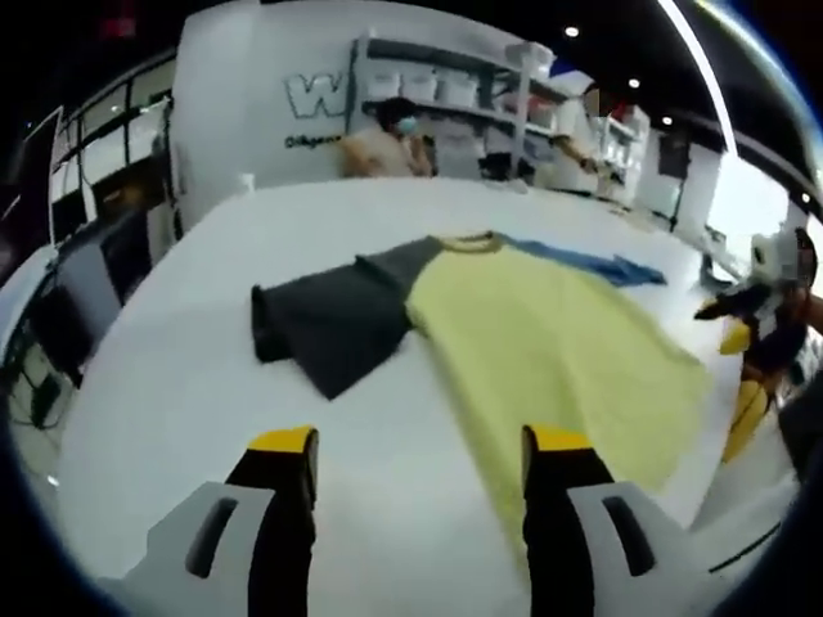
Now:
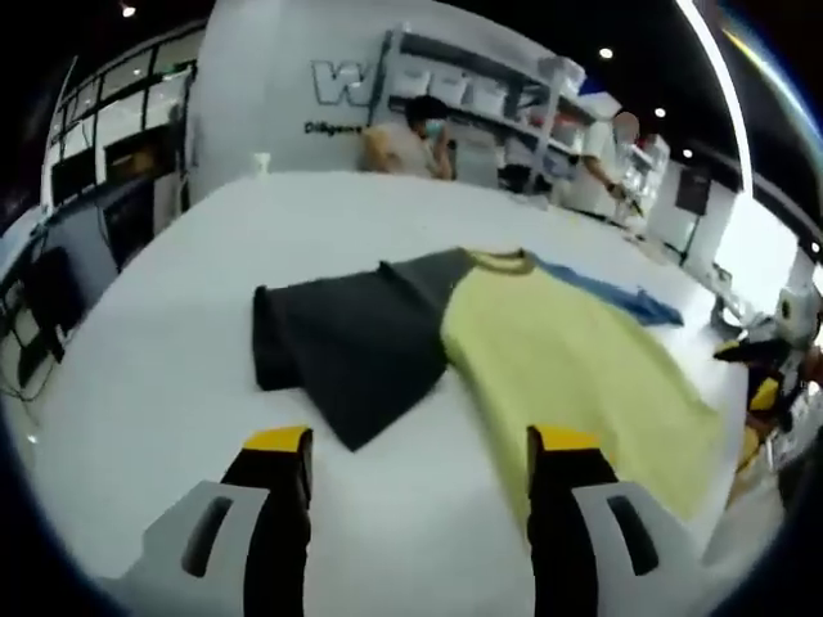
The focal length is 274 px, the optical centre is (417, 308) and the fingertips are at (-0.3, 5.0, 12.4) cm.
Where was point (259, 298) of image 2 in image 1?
[255, 296]
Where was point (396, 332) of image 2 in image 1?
[369, 310]
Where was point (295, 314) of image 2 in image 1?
[285, 304]
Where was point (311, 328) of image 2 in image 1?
[298, 313]
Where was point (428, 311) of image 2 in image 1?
[399, 292]
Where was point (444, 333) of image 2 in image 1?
[410, 308]
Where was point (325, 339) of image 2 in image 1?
[310, 320]
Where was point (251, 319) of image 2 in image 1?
[250, 312]
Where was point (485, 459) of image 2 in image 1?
[454, 425]
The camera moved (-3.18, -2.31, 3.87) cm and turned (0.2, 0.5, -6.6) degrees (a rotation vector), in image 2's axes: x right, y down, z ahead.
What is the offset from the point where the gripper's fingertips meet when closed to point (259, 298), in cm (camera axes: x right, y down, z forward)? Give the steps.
Same point in image 1: (255, 296)
Lens distortion: too large to triangulate
Depth by eye ~ 20.1 cm
Right of the camera ~ -13.1 cm
Down from the camera ~ -0.8 cm
Offset = (right, down, depth) - fingertips = (-13.1, -0.8, 20.1) - (-0.3, 5.0, 12.4) = (-12.8, -5.8, 7.7) cm
Between the fingers? no
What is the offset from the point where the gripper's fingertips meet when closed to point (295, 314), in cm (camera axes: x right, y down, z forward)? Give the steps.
Same point in image 1: (285, 304)
Lens distortion: too large to triangulate
Depth by eye ~ 20.4 cm
Right of the camera ~ -9.7 cm
Down from the camera ~ 0.4 cm
Offset = (right, down, depth) - fingertips = (-9.7, 0.4, 20.4) - (-0.3, 5.0, 12.4) = (-9.4, -4.6, 8.0) cm
Between the fingers? no
